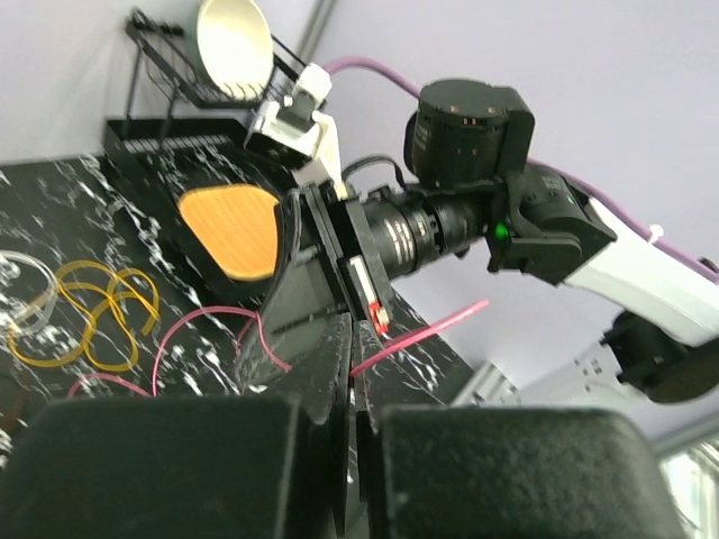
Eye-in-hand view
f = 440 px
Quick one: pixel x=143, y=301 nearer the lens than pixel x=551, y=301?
yes

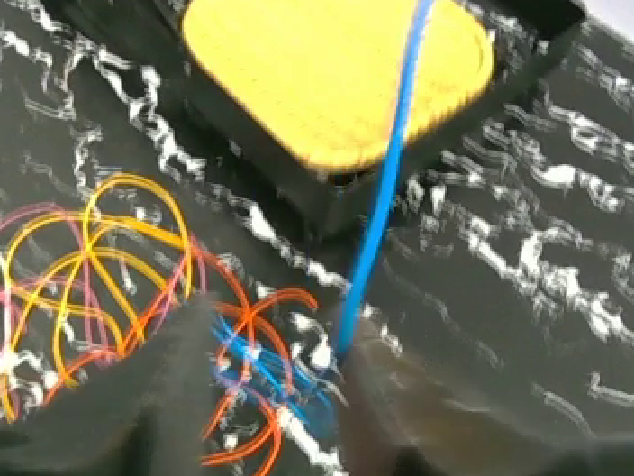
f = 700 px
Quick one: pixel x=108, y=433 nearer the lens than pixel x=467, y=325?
yes

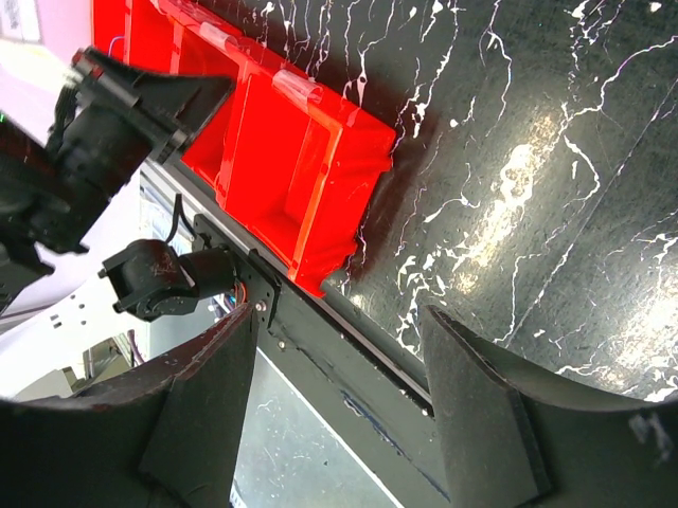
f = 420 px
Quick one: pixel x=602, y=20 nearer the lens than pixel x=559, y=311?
yes

